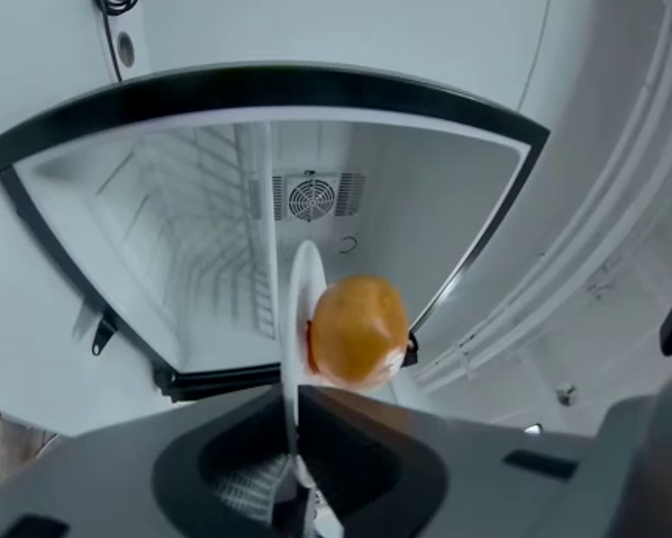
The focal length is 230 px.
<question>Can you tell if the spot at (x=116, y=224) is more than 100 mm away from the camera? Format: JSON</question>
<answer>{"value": true}</answer>
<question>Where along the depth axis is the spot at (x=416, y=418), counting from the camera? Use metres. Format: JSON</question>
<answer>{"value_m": 0.074}</answer>
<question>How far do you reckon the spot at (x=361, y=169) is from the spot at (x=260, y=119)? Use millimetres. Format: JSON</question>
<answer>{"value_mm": 300}</answer>
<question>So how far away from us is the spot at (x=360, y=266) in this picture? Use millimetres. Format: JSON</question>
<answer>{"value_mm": 542}</answer>
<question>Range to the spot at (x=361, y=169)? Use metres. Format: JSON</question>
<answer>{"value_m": 0.390}</answer>
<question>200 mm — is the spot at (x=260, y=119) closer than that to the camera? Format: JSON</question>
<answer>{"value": true}</answer>
